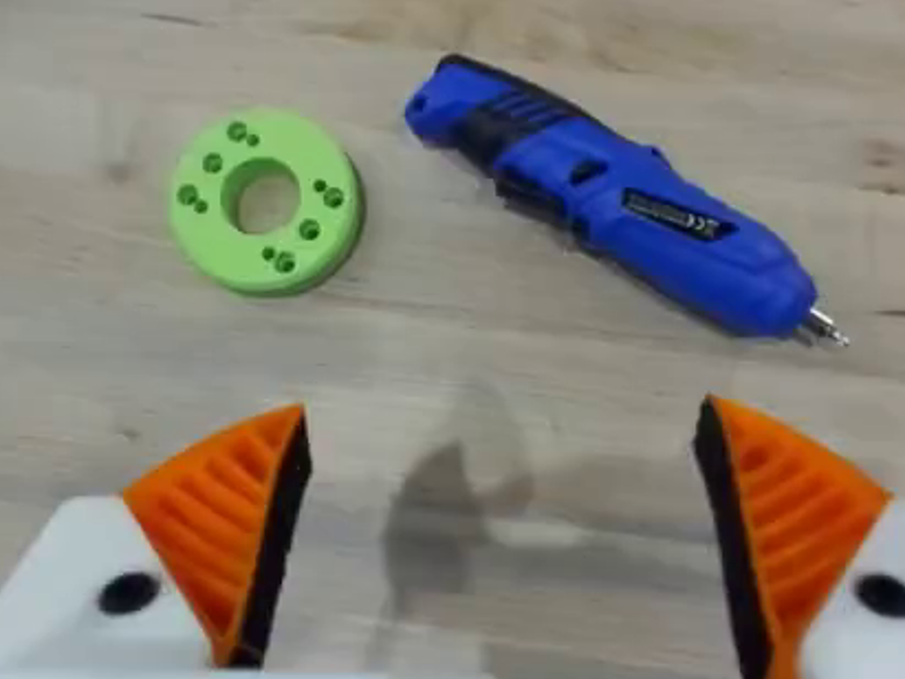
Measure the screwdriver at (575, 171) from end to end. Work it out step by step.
True size ≈ 23.1 cm
Opposite edges: (426, 79), (846, 337)
Size in the image = √((846 - 426)² + (337 - 79)²) = 493 px
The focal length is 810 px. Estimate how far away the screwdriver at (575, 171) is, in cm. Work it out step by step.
Distance from the camera = focal length · true size / size in the image = 810 · 23.1 / 493 = 38.0 cm
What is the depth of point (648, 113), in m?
0.402
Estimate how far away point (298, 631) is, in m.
0.372
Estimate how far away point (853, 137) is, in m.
0.398
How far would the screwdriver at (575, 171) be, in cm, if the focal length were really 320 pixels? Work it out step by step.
Distance from the camera = focal length · true size / size in the image = 320 · 23.1 / 493 = 15.0 cm
